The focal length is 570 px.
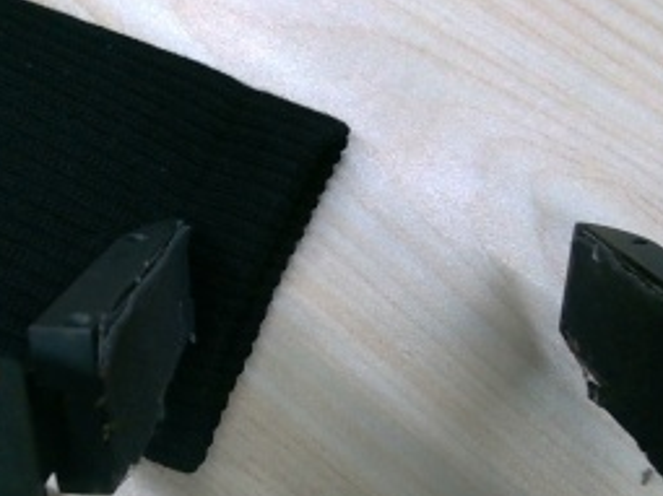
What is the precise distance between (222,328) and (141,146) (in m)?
0.036

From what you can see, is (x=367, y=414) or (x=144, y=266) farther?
(x=367, y=414)

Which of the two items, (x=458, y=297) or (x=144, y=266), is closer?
(x=144, y=266)

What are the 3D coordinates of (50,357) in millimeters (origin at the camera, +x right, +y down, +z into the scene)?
(-30, 12, 61)

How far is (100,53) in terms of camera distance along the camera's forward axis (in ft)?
0.382

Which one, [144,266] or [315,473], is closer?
[144,266]

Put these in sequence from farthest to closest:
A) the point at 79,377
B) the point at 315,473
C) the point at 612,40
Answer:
the point at 612,40 → the point at 315,473 → the point at 79,377

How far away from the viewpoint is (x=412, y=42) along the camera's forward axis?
124 mm

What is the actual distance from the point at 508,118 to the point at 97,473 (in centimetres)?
10.2

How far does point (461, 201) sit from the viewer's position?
0.385ft

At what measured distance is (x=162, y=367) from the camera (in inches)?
3.04

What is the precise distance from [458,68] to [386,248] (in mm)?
44

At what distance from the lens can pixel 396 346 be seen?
0.111 m

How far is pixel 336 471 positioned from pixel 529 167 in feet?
0.238

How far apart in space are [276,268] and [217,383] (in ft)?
0.079

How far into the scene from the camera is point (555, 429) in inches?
4.33

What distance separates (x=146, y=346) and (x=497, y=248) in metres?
0.073

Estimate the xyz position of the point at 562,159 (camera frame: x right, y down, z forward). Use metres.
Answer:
(0.050, -0.019, 0.121)

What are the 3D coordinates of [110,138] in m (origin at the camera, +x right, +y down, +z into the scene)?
(-0.040, -0.020, 0.101)

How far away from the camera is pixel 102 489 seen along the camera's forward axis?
6.5 cm

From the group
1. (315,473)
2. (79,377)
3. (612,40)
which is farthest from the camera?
(612,40)

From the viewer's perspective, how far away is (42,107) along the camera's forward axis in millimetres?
113

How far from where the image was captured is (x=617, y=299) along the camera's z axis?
7.9 cm
